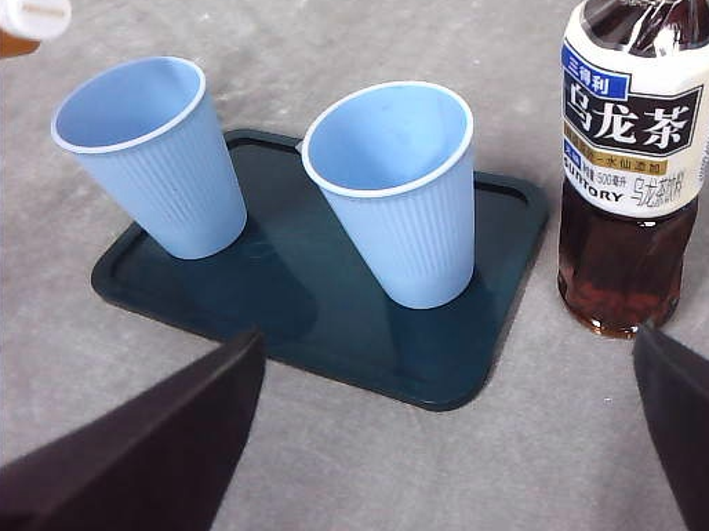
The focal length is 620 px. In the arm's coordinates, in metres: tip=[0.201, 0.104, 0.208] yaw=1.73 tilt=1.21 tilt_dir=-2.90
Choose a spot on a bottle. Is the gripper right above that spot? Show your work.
Bottle: pixel (650, 42)
Going straight down, the gripper lands: below the picture
Offset right in the picture ≈ 0.064 m
Offset up in the picture ≈ 0.115 m
Picture right, in the arm's axes = (cos(yaw), sin(yaw)) = (cos(1.73), sin(1.73)) = (-0.159, 0.987)
Picture up, in the arm's axes = (-sin(yaw), cos(yaw)) = (-0.987, -0.159)
Move = offset right * picture right + offset up * picture up = 0.064 * (-0.159, 0.987) + 0.115 * (-0.987, -0.159) = (-0.124, 0.045) m
Goal = tip + move = (0.201, 0.104) + (-0.124, 0.045) = (0.077, 0.149) m
Length of the move = sqrt((-0.124)^2 + 0.045^2) = 0.132 m
Lined up (within 0.02 m)? 0.132 >= 0.02, so no
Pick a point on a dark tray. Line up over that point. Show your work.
Dark tray: pixel (291, 279)
Going straight down, the gripper lands: below the picture
Offset right in the picture ≈ -0.129 m
Offset up in the picture ≈ 0.170 m
Picture right, in the arm's axes = (cos(yaw), sin(yaw)) = (cos(1.73), sin(1.73)) = (-0.159, 0.987)
Picture up, in the arm's axes = (-sin(yaw), cos(yaw)) = (-0.987, -0.159)
Move = offset right * picture right + offset up * picture up = -0.129 * (-0.159, 0.987) + 0.170 * (-0.987, -0.159) = (-0.147, -0.154) m
Goal = tip + move = (0.201, 0.104) + (-0.147, -0.154) = (0.054, -0.050) m
Length of the move = sqrt((-0.147)^2 + (-0.154)^2) = 0.213 m
Lined up before the move (within 0.02 m)? 0.213 >= 0.02, so no
